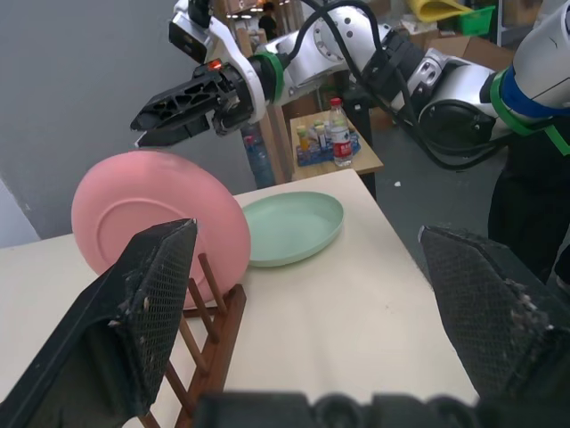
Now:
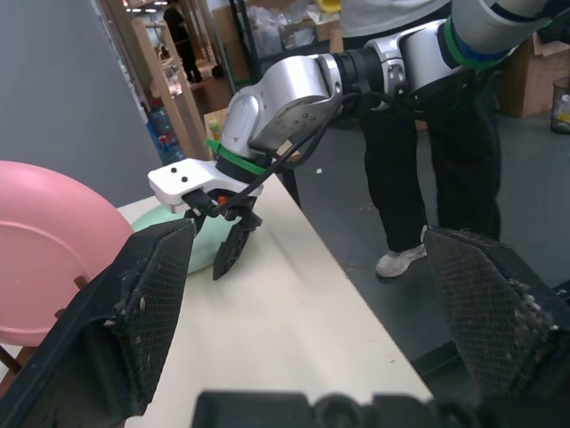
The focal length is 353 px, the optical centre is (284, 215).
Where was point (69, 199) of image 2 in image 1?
[203, 187]
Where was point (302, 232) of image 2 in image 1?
[386, 240]
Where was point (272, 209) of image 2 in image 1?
[358, 216]
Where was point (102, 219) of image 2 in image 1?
[225, 207]
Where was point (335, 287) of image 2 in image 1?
[416, 296]
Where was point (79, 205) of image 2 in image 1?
[209, 193]
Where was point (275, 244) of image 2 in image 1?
[359, 249]
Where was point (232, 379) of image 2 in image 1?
[315, 362]
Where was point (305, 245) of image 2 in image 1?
[389, 253]
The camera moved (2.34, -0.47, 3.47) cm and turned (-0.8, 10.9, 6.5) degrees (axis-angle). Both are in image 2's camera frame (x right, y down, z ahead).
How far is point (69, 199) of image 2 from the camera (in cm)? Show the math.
Same point in image 1: (203, 187)
Lens distortion: small
With the camera's turn undone = (203, 187) rotated by (0.8, -10.9, -6.5) degrees = (125, 194)
Shift in x = 125 - 69 = 56 px
Pixels from centre = 125 - 284 = -159 px
Depth = (focal length * move right - pixels from centre * move ahead) / shift = (353 * 2.34 - (-159) * 3.47) / 56 = (826.02 - (-551.73)) / 56 = 1377.75 / 56 = 24.6 cm
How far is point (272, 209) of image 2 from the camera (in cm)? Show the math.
Same point in image 1: (358, 216)
Lens distortion: small
With the camera's turn undone = (358, 216) rotated by (0.8, -10.9, -6.5) degrees = (289, 207)
Shift in x = 289 - 272 = 17 px
Pixels from centre = 289 - 284 = 5 px
Depth = (focal length * move right - pixels from centre * move ahead) / shift = (353 * 2.34 - 5 * 3.47) / 17 = (826.02 - 17.35) / 17 = 808.67 / 17 = 47.6 cm
